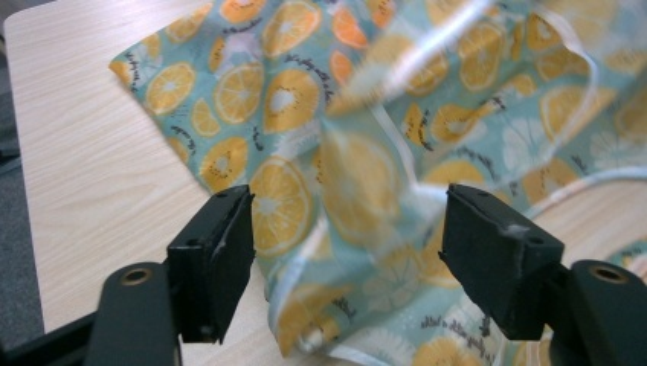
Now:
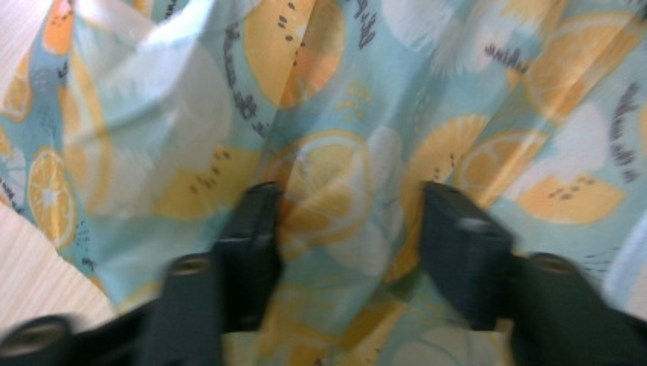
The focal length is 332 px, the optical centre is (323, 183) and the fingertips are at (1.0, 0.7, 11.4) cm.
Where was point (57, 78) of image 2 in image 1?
[220, 32]
